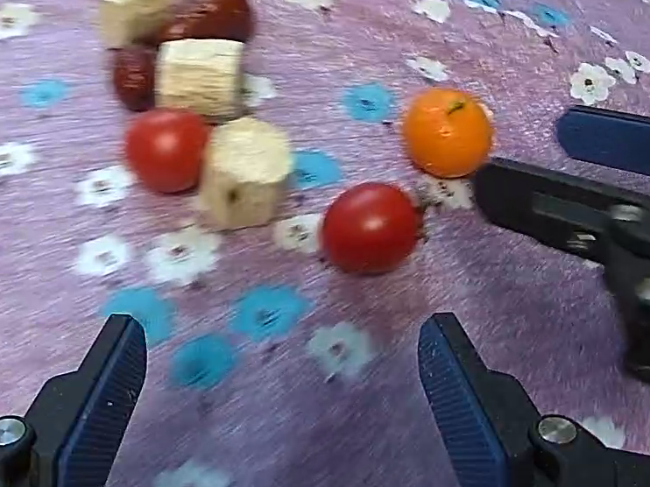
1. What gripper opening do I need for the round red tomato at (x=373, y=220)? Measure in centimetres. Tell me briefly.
It's about 3 centimetres across.
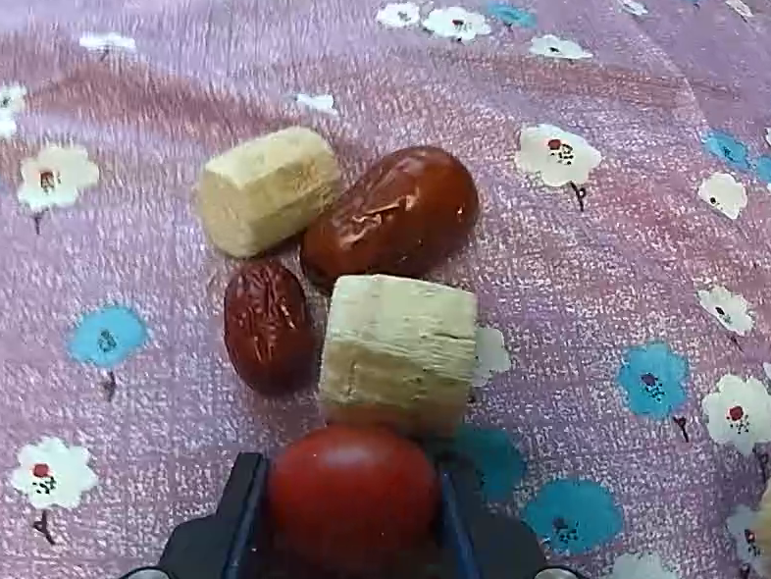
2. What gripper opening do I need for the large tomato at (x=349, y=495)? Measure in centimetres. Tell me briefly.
It's about 3 centimetres across.
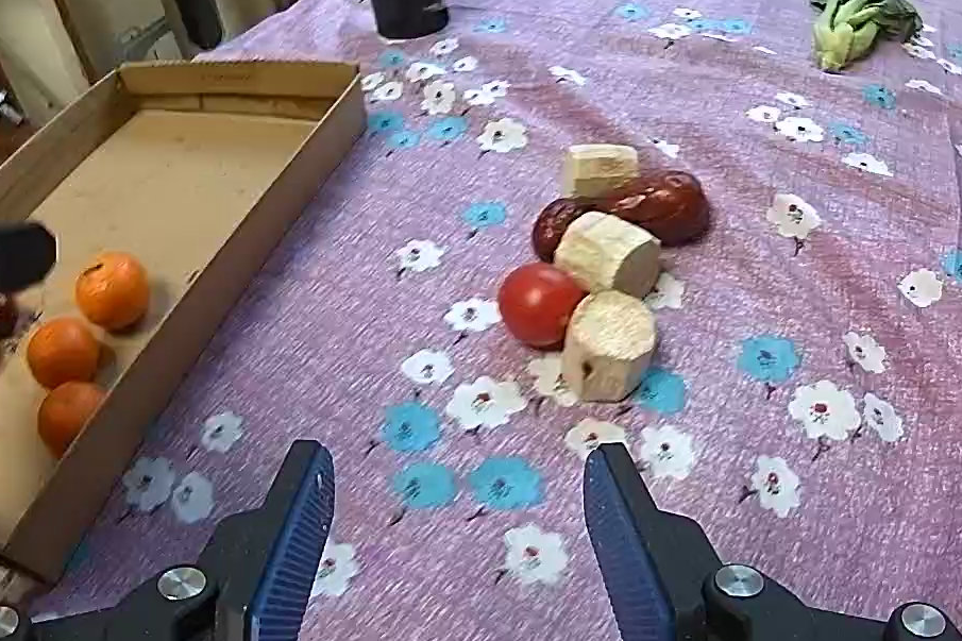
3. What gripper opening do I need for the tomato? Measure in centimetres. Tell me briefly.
It's about 3 centimetres across.
